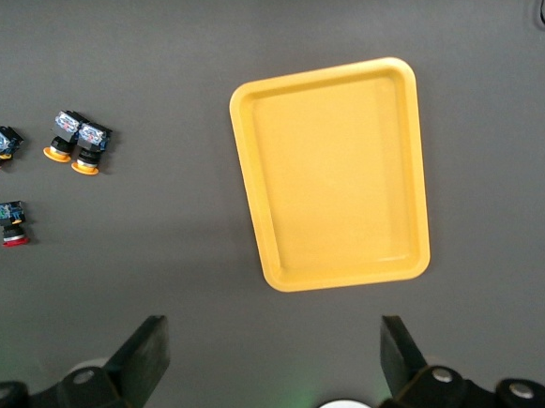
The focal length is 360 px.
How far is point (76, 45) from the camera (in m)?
0.556
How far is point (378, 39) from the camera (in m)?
0.513
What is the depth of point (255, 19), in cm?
52.1
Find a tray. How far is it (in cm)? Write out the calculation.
Position in the image: (327, 138)
Opposite edges: (318, 69), (354, 284)
Size in pixels = sqrt((354 - 318)^2 + (284 - 69)^2) = 218 px
True size ≈ 33.6 cm
Depth = focal length * true size / size in pixels = 360 * 33.6 / 218 = 55.5 cm
